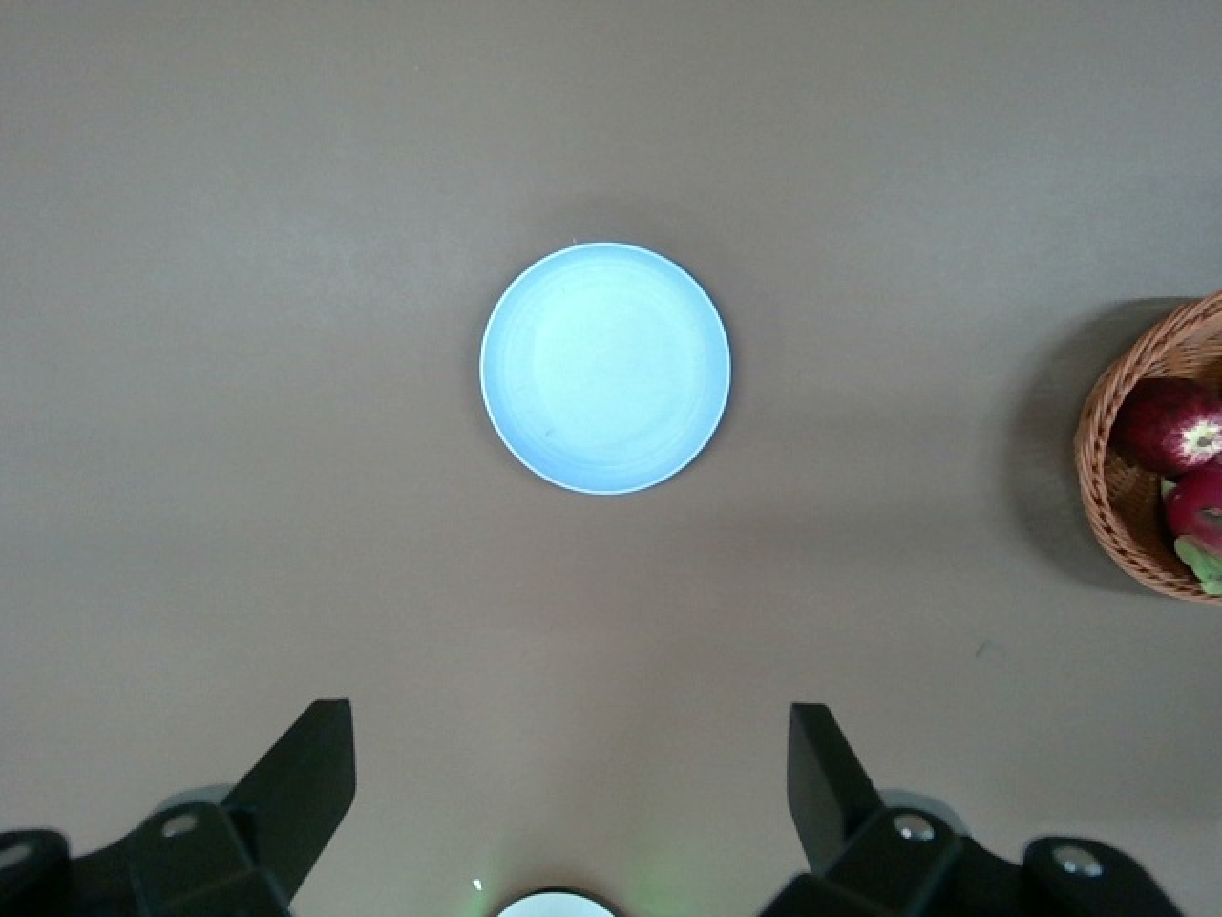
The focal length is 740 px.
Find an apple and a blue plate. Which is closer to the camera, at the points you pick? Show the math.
Apple: pixel (1169, 419), depth ≈ 52.8 cm
Blue plate: pixel (602, 367), depth ≈ 60.5 cm
Compare the depths: 52.8 < 60.5
Closer to the camera: apple
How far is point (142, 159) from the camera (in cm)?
58.4
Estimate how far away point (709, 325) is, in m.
0.58
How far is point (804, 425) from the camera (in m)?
0.62
